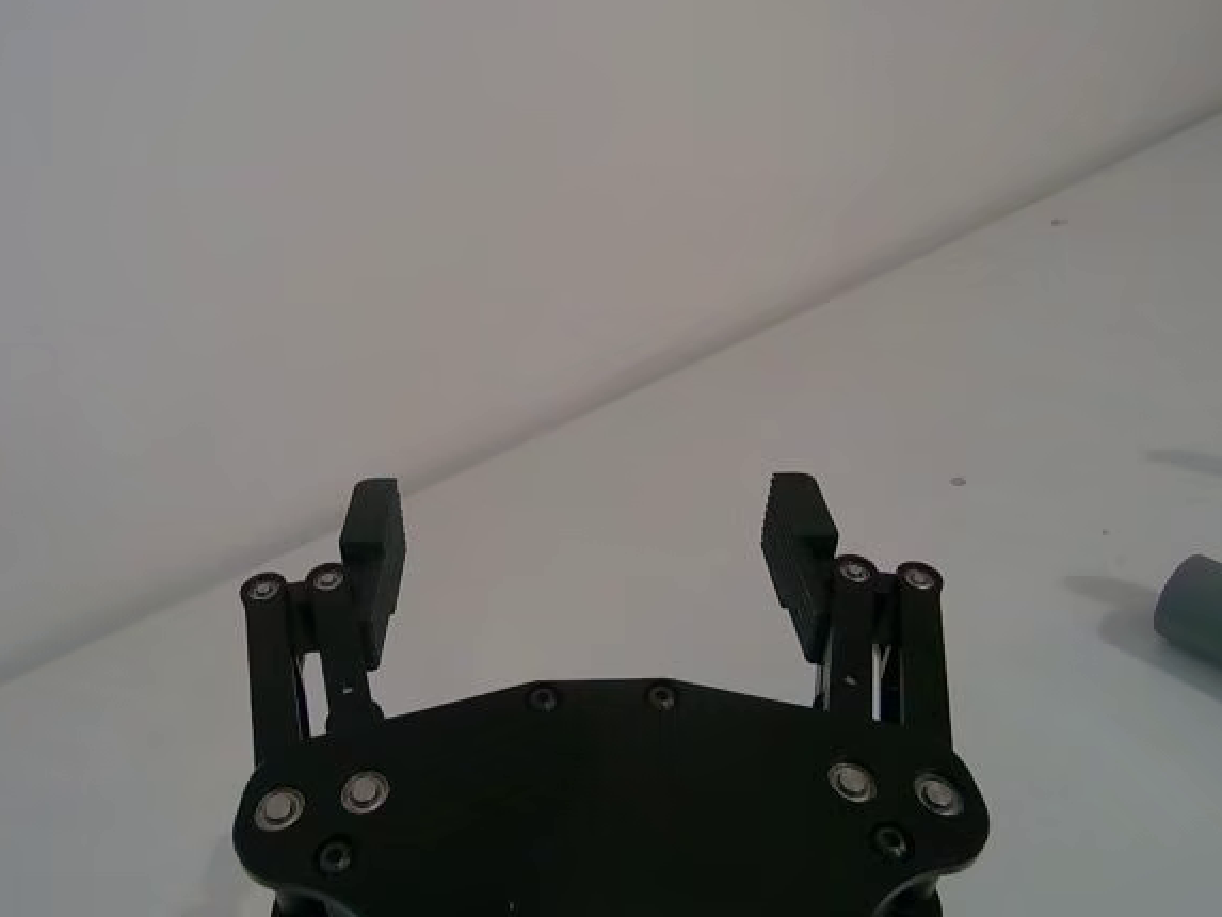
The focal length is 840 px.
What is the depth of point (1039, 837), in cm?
21.7
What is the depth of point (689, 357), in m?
0.484
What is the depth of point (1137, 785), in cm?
22.4
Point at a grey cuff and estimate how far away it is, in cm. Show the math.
Pixel: (1201, 608)
Edges: (1195, 555), (1195, 657)
Apparent span = 657 - 555 = 102 px
True span: about 2.9 cm
Distance from the camera = focal length * true span / apparent span = 840 * 2.9 / 102 = 23.9 cm
